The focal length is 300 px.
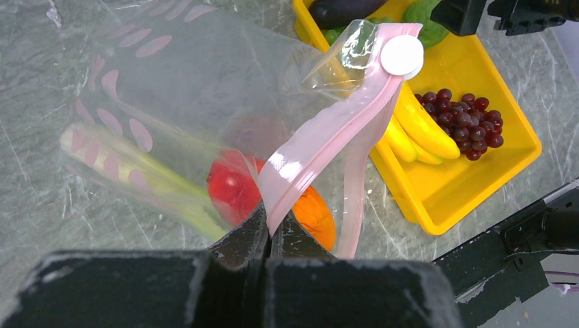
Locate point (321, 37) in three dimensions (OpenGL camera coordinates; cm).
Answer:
(4.2, 16.6, -38.2)

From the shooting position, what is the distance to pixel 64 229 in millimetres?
335

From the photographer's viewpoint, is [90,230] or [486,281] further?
[486,281]

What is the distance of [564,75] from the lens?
57.2 cm

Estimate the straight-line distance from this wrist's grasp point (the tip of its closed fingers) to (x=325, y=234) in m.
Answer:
0.079

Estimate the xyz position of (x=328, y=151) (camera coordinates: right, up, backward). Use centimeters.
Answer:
(1.5, 0.5, -10.7)

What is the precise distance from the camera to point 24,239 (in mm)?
325

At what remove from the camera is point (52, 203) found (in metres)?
0.337

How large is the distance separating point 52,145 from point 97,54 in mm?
126

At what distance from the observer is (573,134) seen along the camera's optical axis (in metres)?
0.553

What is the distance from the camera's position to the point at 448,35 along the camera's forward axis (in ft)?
1.554

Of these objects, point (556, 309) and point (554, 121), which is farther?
point (554, 121)

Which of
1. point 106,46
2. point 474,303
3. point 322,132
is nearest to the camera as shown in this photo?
point 322,132

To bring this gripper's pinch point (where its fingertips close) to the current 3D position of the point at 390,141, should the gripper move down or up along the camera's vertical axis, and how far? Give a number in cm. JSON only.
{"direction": "up", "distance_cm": 5.0}

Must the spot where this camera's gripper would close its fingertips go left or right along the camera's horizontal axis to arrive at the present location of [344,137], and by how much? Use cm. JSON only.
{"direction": "right", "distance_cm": 2.7}

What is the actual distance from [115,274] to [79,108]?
1.344 ft

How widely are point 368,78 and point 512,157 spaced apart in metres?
0.458

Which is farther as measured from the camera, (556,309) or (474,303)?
(556,309)

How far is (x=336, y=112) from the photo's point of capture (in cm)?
11.2

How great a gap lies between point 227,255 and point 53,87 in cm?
40.7

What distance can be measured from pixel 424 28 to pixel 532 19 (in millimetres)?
154

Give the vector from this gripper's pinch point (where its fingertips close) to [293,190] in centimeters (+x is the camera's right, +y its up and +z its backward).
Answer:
(0.8, 0.8, 4.2)

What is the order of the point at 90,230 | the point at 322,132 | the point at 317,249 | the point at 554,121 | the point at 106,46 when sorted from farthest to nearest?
the point at 554,121 → the point at 106,46 → the point at 90,230 → the point at 322,132 → the point at 317,249

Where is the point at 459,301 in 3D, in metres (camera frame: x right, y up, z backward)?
(0.255, -0.202, -0.435)

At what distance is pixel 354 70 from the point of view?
120 millimetres

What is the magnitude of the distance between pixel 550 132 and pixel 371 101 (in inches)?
24.62

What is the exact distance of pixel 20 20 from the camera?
358mm
